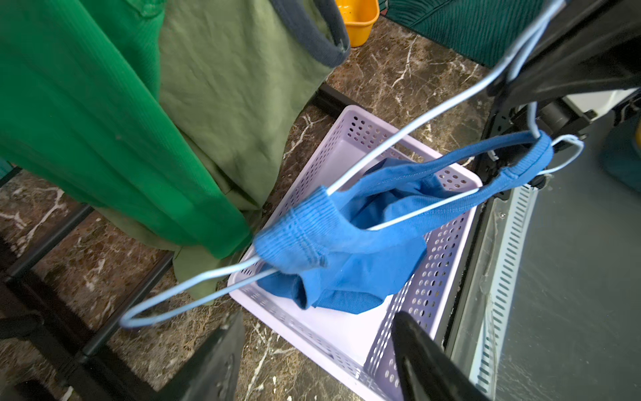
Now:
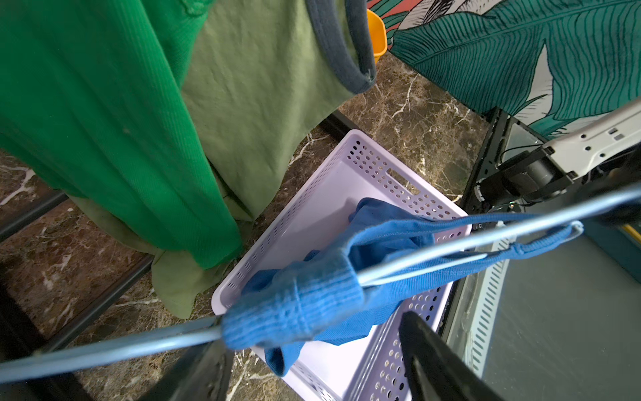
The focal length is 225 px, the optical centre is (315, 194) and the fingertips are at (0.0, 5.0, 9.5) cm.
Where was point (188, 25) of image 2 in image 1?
[146, 28]
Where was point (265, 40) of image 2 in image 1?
[232, 28]
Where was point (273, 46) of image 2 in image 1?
[241, 33]
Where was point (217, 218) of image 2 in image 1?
[223, 210]
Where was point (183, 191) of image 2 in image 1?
[185, 189]
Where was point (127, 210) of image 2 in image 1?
[144, 213]
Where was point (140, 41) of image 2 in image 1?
[96, 50]
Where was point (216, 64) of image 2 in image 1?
[193, 61]
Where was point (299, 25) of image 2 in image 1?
[259, 6]
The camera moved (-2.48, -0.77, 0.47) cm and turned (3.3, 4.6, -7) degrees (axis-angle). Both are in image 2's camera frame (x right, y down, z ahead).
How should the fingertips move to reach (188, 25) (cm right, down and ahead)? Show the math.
Same point in image 1: (146, 28)
Lens distortion: small
Without the rotation = (146, 28) rotated by (-3.3, -4.6, 7) degrees = (146, 17)
Disparity in x = 146 - 188 = -42 px
Pixels from centre = 146 - 315 = -169 px
Depth = (focal length · move right - pixels from centre · move ahead) / disparity = (225 · (-2.48) - (-169) · 0.47) / (-42) = (-558 - (-79.43)) / (-42) = -478.57 / (-42) = 11.4 cm
Right of the camera ≈ -6.4 cm
Down from the camera ≈ -8.0 cm
Offset = (right, down, depth) - fingertips = (-6.4, -8.0, 11.4) - (0.0, 5.0, 9.5) = (-6.4, -13.0, 1.9) cm
Would closing now pinch that exact spot? no
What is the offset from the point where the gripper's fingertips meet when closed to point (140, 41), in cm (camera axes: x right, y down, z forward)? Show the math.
Same point in image 1: (96, 50)
Lens distortion: small
Without the rotation = (96, 50) rotated by (-3.3, -4.6, 7) degrees = (88, 29)
Disparity in x = 88 - 140 = -52 px
Pixels from centre = 88 - 315 = -227 px
Depth = (focal length · move right - pixels from centre · move ahead) / disparity = (225 · (-2.48) - (-227) · 0.47) / (-52) = (-558 - (-106.69)) / (-52) = -451.31 / (-52) = 8.7 cm
Right of the camera ≈ -6.8 cm
Down from the camera ≈ -5.5 cm
Offset = (right, down, depth) - fingertips = (-6.8, -5.5, 8.7) - (0.0, 5.0, 9.5) = (-6.8, -10.5, -0.8) cm
Would closing now pinch that exact spot? no
